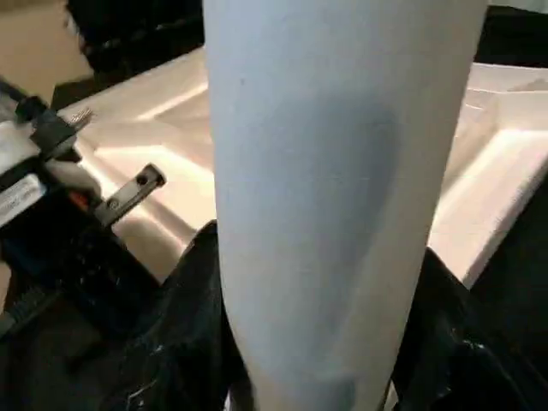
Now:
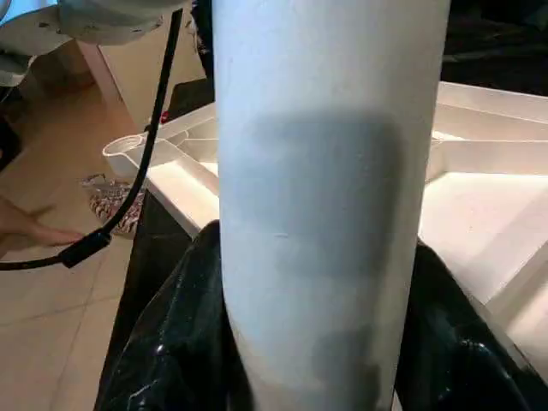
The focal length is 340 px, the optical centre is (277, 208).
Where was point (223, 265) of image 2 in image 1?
on the gripper
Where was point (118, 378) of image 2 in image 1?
on the gripper
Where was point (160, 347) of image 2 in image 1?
on the gripper
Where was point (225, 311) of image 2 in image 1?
on the gripper
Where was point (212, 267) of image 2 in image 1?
on the gripper
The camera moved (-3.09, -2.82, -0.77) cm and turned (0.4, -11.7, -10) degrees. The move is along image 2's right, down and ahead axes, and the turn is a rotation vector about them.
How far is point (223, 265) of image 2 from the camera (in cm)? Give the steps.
Match in image 1: it moves with the camera, so can't triangulate
Depth ≈ 7.4 cm
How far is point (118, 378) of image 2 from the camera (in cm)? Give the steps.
Match in image 1: it moves with the camera, so can't triangulate
Depth ≈ 5.7 cm
